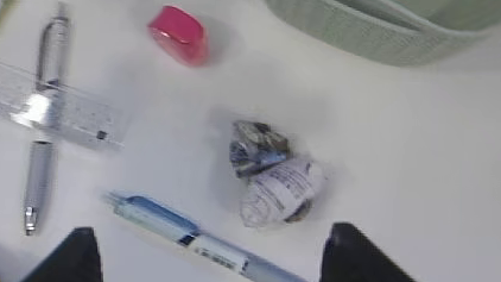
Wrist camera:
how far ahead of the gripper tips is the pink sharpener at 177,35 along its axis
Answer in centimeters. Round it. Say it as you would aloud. twenty-four centimetres
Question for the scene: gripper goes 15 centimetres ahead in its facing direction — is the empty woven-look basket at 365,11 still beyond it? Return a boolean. true
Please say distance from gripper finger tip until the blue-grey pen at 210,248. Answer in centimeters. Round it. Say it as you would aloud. twenty-two centimetres
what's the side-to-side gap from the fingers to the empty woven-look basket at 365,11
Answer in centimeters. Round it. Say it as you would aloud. nine centimetres right
